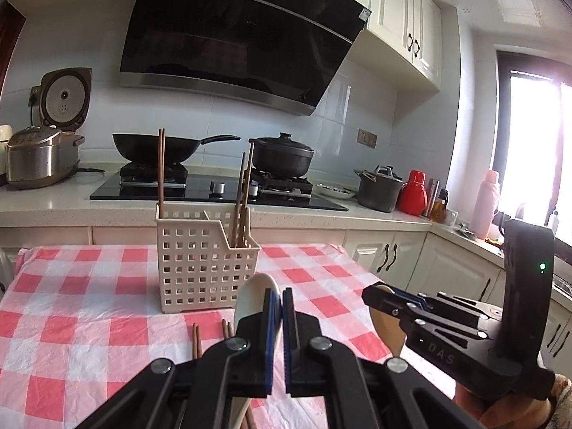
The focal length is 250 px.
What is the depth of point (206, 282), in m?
0.331
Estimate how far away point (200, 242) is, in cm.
30.4
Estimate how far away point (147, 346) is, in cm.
25.4
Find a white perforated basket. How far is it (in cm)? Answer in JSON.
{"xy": [201, 273], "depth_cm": 32.2}
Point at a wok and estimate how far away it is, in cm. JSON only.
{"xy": [135, 148], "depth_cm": 58.7}
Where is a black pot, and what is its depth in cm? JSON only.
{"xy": [280, 157], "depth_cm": 80.5}
